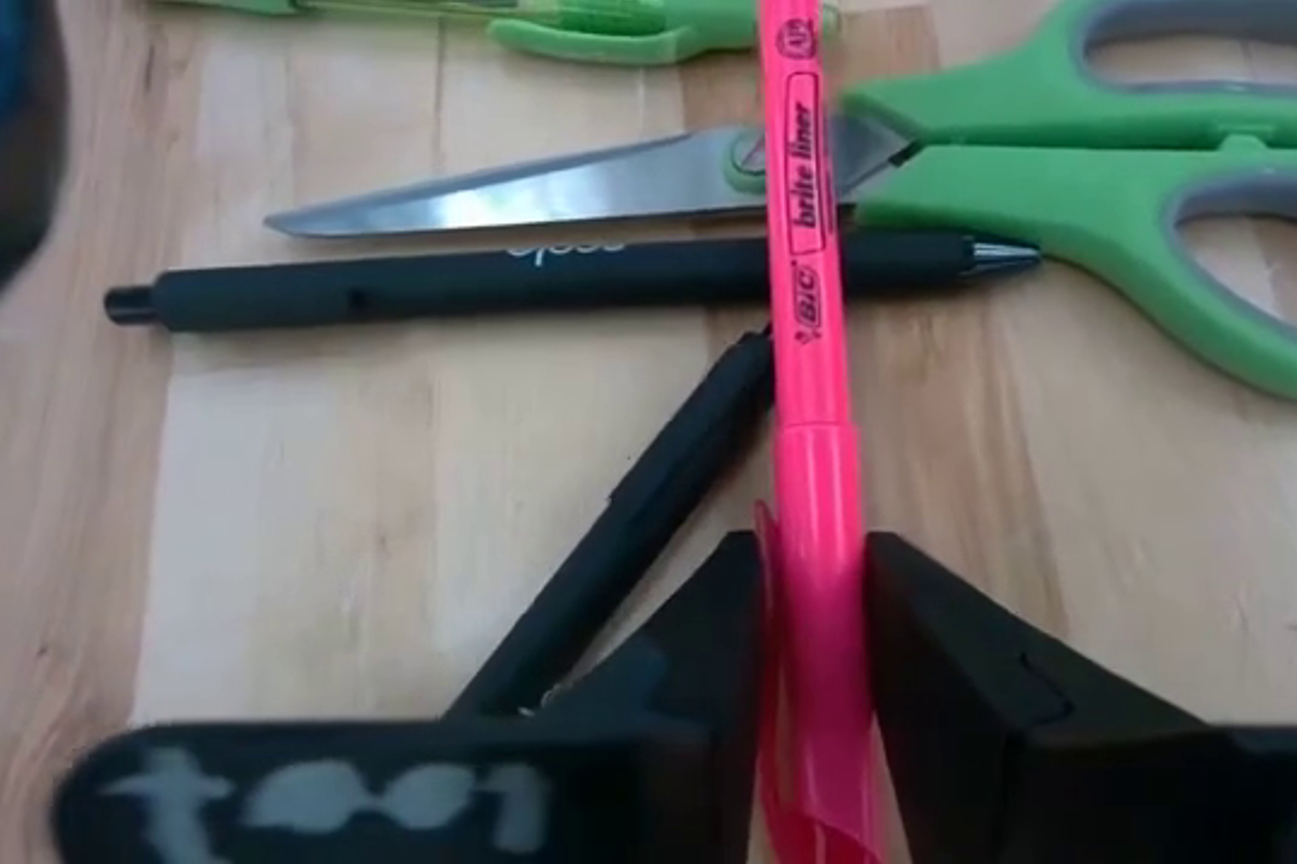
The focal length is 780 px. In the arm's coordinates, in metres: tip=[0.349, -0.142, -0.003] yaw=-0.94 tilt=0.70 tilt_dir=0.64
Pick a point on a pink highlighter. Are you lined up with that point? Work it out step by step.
Pink highlighter: pixel (795, 311)
Going straight down, the gripper lands at: (823, 574)
Offset right in the image ≈ -0.004 m
Offset up in the image ≈ 0.032 m
Image right, in the arm's axes = (cos(yaw), sin(yaw)) = (cos(-0.94), sin(-0.94)) = (0.590, -0.808)
Image up, in the arm's axes = (-sin(yaw), cos(yaw)) = (0.808, 0.590)
Move = offset right * image right + offset up * image up = -0.004 * (0.590, -0.808) + 0.032 * (0.808, 0.590) = (0.023, 0.022) m
New position = tip + move = (0.349, -0.142) + (0.023, 0.022) = (0.372, -0.120) m
Distance to move = sqrt(0.023^2 + 0.022^2) = 0.032 m
Lined up (within 0.02 m)? 0.032 >= 0.02, so no
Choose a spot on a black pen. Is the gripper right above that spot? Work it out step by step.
Black pen: pixel (699, 270)
Going straight down, the gripper lands at: (823, 574)
Offset right in the image ≈ -0.018 m
Offset up in the image ≈ 0.045 m
Image right, in the arm's axes = (cos(yaw), sin(yaw)) = (cos(-0.94), sin(-0.94)) = (0.590, -0.808)
Image up, in the arm's axes = (-sin(yaw), cos(yaw)) = (0.808, 0.590)
Move = offset right * image right + offset up * image up = -0.018 * (0.590, -0.808) + 0.045 * (0.808, 0.590) = (0.026, 0.041) m
New position = tip + move = (0.349, -0.142) + (0.026, 0.041) = (0.375, -0.101) m
Distance to move = sqrt(0.026^2 + 0.041^2) = 0.049 m
Lined up (within 0.02 m)? 0.049 >= 0.02, so no
